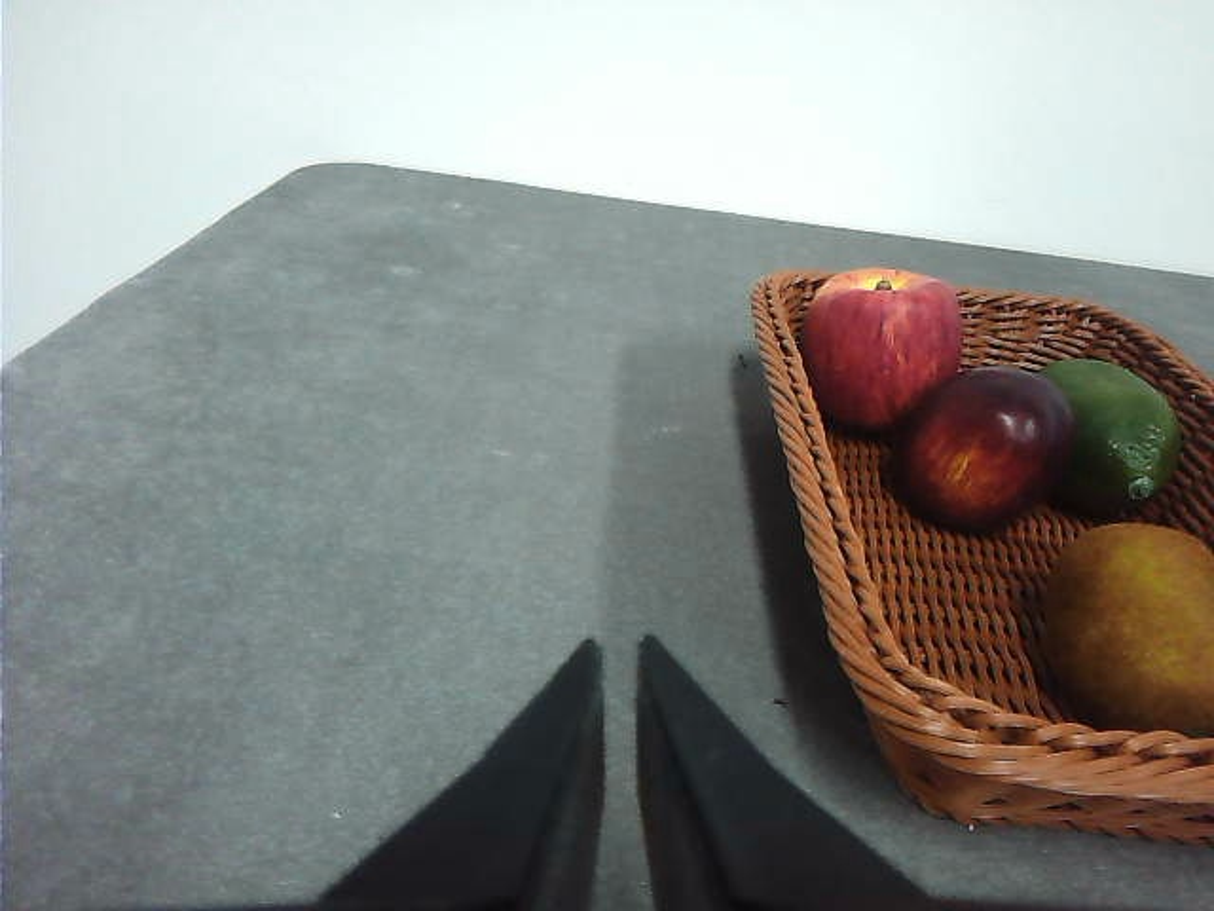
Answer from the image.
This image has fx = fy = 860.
Operator: Scanning this photo from top to bottom, which of the yellow-brown fruit or the purple fruit at pixel (985, 446) do you reach last?
Robot: the yellow-brown fruit
Operator: If you slide a card upward over the picture from the bottom, which of the lime or the yellow-brown fruit disappears later?
Robot: the lime
Operator: Suppose the apple stays put and the lime is blown away from it. Would the lime drift to the right in the photo?
Robot: yes
Operator: Does a leftward nudge carry the apple away from the centre or toward the centre of the image?
Robot: toward the centre
